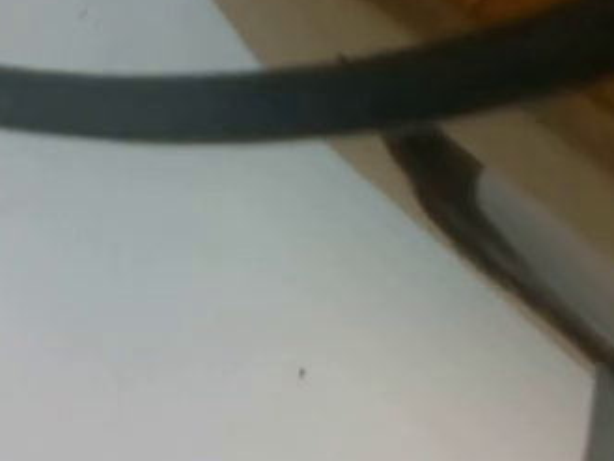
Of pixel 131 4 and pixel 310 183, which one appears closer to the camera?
pixel 310 183

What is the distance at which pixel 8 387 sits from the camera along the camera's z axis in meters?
0.44

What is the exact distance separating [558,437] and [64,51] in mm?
275

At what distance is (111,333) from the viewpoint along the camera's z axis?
43.8 centimetres

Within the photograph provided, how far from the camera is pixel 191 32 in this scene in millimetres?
493

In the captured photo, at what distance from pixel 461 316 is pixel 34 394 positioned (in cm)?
16.7

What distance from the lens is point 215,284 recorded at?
43.6cm

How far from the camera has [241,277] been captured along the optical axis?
435 millimetres

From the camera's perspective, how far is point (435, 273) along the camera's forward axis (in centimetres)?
41.7

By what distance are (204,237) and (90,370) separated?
0.07 meters

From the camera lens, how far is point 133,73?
1.604 feet

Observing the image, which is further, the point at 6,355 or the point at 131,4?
the point at 131,4

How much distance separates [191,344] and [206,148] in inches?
3.30

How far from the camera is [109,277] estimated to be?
449 mm

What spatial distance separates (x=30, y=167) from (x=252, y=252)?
0.11m

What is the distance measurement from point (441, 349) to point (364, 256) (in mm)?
47

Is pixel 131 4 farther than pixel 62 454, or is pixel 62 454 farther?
pixel 131 4

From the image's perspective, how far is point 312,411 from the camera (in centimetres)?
40.5

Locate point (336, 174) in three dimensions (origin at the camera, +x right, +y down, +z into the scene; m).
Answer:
(0.012, -0.022, 0.444)

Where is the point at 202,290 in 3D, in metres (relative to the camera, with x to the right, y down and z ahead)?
(-0.041, 0.023, 0.436)

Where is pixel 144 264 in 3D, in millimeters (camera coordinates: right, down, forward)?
(-65, 14, 447)
